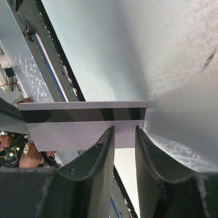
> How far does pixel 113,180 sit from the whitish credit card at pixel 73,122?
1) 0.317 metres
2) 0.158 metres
2) 0.158 metres
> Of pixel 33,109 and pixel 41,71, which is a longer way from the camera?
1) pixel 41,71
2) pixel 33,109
1) pixel 41,71
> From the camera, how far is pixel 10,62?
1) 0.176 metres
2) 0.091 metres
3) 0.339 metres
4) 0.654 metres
4) 0.654 metres
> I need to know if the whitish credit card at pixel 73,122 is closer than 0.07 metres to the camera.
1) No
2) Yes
1) No
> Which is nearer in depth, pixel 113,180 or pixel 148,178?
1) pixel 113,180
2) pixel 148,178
2) pixel 148,178
